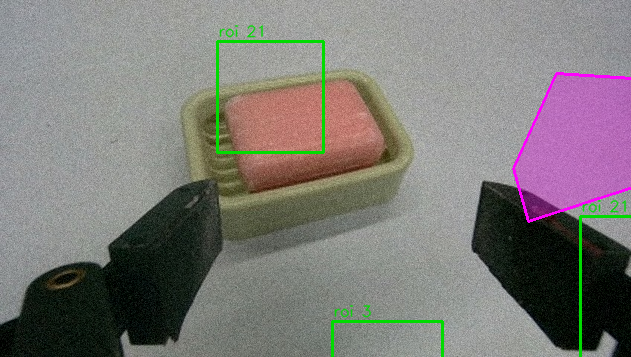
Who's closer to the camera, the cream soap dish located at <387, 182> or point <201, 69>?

The cream soap dish located at <387, 182>

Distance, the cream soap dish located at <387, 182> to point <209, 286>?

10.9 cm

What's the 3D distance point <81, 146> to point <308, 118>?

14.5 cm

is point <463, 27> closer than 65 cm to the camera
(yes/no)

Yes

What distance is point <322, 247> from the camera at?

18.0 cm

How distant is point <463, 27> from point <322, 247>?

27.0 cm

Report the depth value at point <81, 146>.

19.8 cm

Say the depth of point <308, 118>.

16.9 cm

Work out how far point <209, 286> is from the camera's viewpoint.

16.3 cm

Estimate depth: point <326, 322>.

16.0 cm

